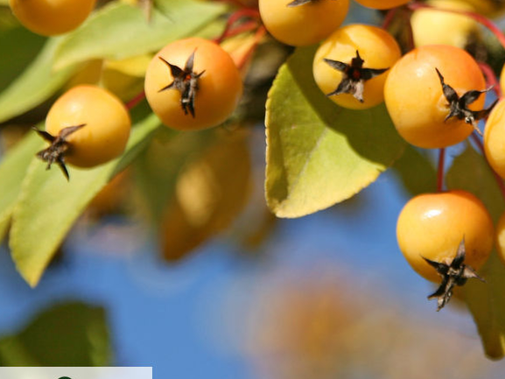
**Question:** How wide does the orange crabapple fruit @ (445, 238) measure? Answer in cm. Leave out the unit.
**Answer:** 1.1

